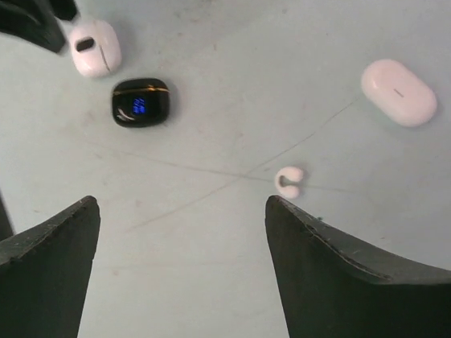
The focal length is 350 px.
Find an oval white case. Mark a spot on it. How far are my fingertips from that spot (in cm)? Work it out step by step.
Where the fingertips would meet: pixel (180, 204), depth ≈ 14.9 cm
Oval white case: pixel (399, 91), depth ≈ 28.8 cm
Ahead = object depth − fingertip depth = 28.8 − 14.9 = 13.9 cm
Right of the fingertips ≈ 18.3 cm
Down from the fingertips ≈ -7.7 cm
Total distance = √(ahead² + right² + down²) = √(13.9² + 18.3² + (-7.7)²) = 24.2 cm
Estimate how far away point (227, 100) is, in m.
0.322
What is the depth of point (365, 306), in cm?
6.7
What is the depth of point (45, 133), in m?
0.329
